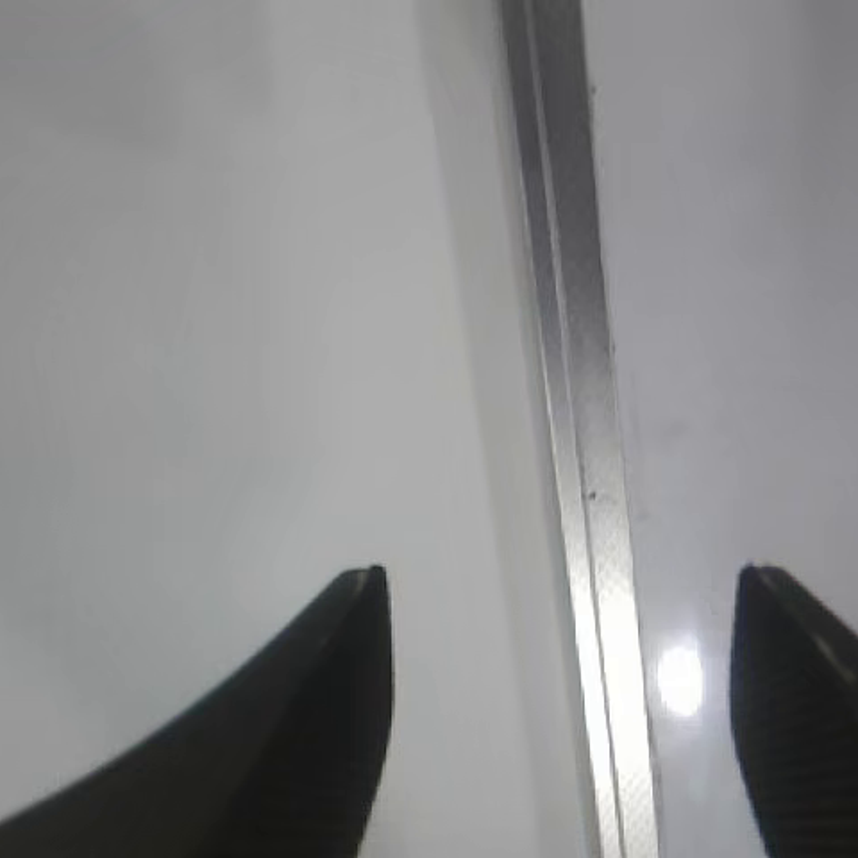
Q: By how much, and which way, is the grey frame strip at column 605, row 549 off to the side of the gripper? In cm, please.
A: Right 1.2 centimeters.
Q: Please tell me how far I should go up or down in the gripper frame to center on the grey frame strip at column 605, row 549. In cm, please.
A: Down 4.7 centimeters.
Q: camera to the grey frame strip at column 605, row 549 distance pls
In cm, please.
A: Approx. 23.6 centimeters.
